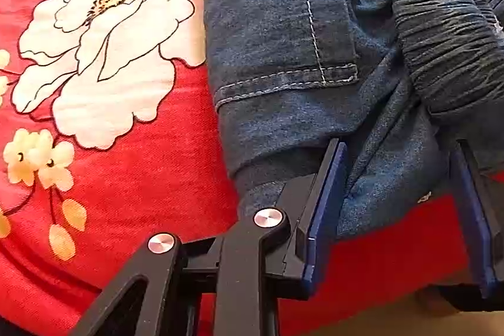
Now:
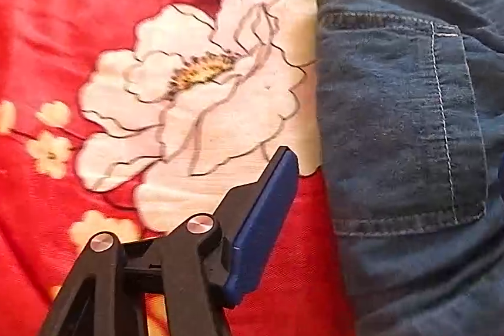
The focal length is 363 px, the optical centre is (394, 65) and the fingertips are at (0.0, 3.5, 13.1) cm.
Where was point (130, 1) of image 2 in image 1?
out of view
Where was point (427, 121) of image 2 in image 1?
out of view
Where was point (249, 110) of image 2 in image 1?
[151, 20]
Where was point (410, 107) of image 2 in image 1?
out of view
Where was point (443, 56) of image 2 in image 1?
out of view
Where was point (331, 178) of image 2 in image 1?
[209, 57]
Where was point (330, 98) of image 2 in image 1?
out of view
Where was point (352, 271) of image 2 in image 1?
[228, 142]
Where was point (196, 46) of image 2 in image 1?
out of view
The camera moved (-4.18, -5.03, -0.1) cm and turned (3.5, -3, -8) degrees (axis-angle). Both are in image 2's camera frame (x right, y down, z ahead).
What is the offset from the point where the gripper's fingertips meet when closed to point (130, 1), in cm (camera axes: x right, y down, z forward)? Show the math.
In image 1: out of view, so can't triangulate
Depth by eye ≈ 17.2 cm
Right of the camera ≈ -15.8 cm
Down from the camera ≈ -3.8 cm
Offset = (right, down, depth) - fingertips = (-15.8, -3.8, 17.2) - (0.0, 3.5, 13.1) = (-15.8, -7.3, 4.1) cm
Between the fingers? no
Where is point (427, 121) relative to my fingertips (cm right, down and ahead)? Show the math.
In image 1: out of view, so can't triangulate
Depth by eye ≈ 14.0 cm
Right of the camera = (x - centre x) · depth / focal length = (427 - 394) · 14.0 / 363 = 1.3 cm
Down from the camera = (y - centre y) · depth / focal length = (121 - 65) · 14.0 / 363 = 2.2 cm
Offset = (right, down, depth) - fingertips = (1.3, 2.2, 14.0) - (0.0, 3.5, 13.1) = (1.3, -1.3, 0.9) cm
Between the fingers? maybe
